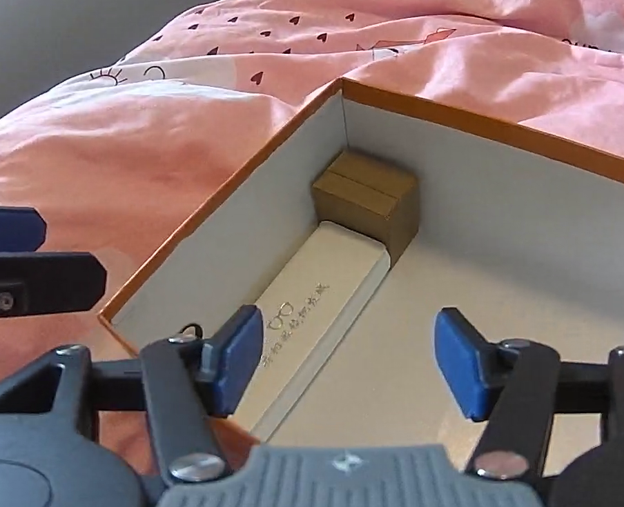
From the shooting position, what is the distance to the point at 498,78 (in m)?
0.436

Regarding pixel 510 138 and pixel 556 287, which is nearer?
pixel 510 138

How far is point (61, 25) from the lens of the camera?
3.882ft

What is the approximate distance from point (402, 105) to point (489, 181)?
0.073 meters

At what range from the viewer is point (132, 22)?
1333mm

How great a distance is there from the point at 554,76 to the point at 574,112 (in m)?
0.061

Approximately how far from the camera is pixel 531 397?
0.248 ft

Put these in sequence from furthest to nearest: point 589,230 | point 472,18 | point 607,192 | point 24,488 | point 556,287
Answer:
point 472,18 > point 556,287 > point 589,230 > point 607,192 > point 24,488

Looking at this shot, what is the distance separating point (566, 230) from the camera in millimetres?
301

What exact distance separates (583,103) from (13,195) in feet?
1.490

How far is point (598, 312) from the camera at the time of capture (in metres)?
0.312

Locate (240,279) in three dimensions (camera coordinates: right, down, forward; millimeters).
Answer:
(-45, 17, 328)

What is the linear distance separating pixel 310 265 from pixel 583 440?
206 millimetres

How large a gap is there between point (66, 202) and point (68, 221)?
0.044 ft

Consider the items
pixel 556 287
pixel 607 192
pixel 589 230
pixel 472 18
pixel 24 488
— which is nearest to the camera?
pixel 24 488

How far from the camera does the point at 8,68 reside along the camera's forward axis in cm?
113.4

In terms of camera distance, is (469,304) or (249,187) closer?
(249,187)

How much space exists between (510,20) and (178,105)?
0.406 m

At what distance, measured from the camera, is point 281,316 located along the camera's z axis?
32.3cm

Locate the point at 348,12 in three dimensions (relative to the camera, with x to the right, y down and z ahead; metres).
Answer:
(0.041, -0.288, 0.574)

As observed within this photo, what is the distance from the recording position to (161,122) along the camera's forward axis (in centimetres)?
37.1

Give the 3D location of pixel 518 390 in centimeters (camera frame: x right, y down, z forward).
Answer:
(3.3, 2.3, 7.8)

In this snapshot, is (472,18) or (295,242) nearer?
(295,242)
